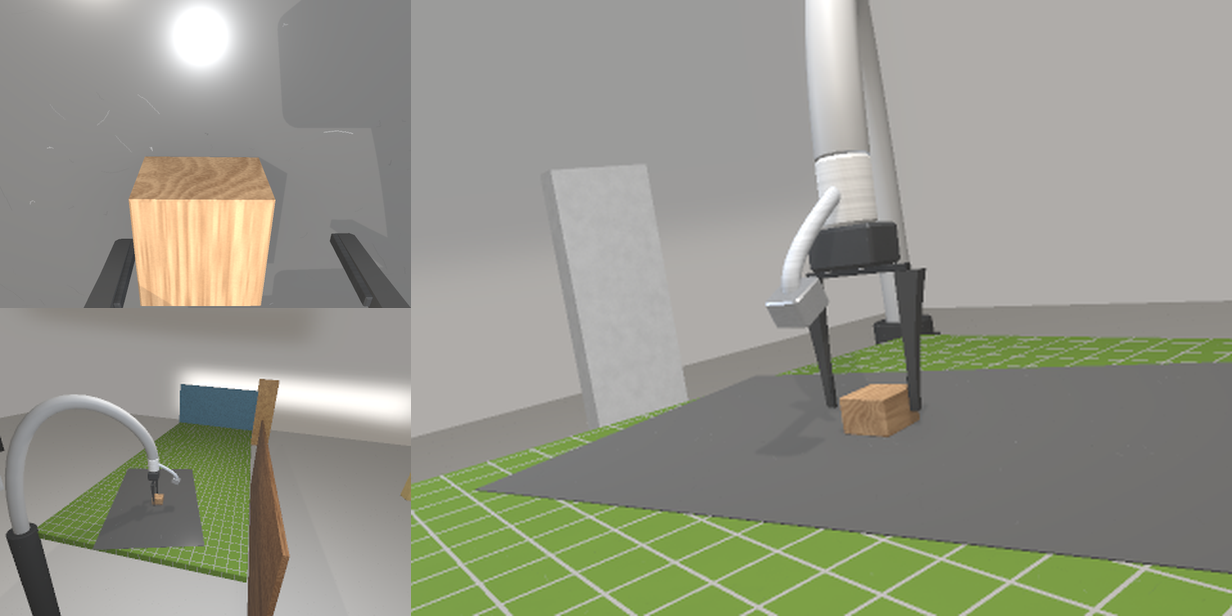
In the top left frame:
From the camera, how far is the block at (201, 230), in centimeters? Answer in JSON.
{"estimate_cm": 9.6}
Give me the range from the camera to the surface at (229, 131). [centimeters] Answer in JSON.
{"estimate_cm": 11.5}
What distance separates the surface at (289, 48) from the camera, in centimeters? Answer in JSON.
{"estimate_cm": 10.2}
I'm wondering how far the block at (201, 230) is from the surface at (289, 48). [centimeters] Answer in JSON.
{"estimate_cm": 6.7}
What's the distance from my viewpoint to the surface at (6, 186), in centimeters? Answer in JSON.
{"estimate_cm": 12.4}
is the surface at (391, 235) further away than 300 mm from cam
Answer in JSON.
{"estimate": false}
